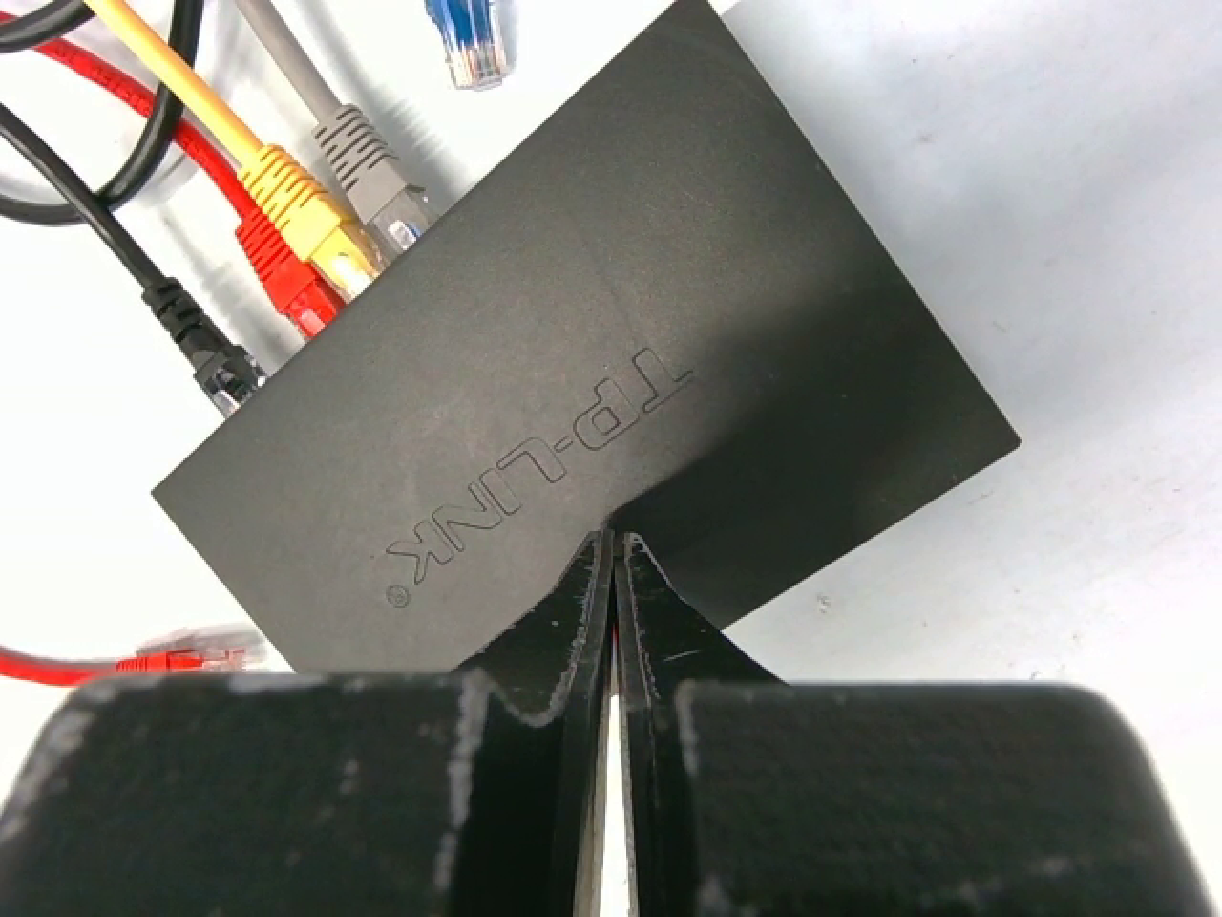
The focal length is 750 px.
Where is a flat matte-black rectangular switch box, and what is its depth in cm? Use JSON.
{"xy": [631, 306], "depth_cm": 14.1}
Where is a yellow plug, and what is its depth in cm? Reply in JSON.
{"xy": [304, 201], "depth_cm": 15.6}
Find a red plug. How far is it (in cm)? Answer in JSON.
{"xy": [287, 279], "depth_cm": 16.6}
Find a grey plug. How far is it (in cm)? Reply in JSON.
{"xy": [373, 172], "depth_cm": 15.5}
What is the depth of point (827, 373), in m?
0.137
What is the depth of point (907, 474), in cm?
13.9
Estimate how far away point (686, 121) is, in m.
0.133
